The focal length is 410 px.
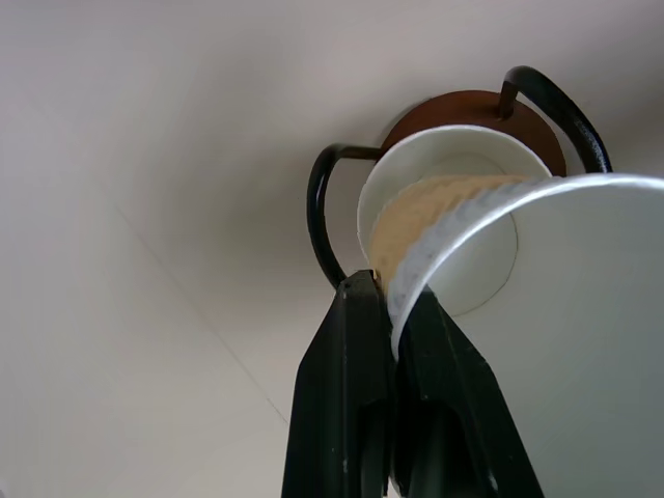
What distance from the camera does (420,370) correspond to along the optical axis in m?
0.061

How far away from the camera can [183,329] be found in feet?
1.179

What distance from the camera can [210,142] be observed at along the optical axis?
0.301 meters

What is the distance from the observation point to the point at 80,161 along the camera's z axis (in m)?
0.346

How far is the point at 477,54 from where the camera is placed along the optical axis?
234 millimetres

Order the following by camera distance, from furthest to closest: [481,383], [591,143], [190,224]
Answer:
[190,224], [591,143], [481,383]

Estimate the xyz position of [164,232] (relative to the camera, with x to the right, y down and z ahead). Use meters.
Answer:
(-0.139, -0.015, 0.338)

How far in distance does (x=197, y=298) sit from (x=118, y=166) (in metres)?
0.127

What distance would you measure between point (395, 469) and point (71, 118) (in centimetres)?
38.3

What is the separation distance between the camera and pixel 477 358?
6.4 centimetres

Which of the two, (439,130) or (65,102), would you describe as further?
(65,102)

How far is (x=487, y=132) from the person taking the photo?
180mm

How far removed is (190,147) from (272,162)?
6.9cm

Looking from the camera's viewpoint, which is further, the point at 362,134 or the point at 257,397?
the point at 257,397

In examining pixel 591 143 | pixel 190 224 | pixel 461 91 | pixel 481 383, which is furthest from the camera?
pixel 190 224

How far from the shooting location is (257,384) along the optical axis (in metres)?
0.350

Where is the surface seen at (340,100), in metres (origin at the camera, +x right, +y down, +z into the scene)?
(0.006, -0.098, 0.264)

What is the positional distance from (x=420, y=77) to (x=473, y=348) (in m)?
0.220

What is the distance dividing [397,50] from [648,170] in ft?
0.516

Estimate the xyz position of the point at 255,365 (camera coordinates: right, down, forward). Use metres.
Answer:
(-0.065, 0.098, 0.345)

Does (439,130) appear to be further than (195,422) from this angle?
No

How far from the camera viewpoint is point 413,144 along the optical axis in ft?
0.570

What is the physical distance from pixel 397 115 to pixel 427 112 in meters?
0.020
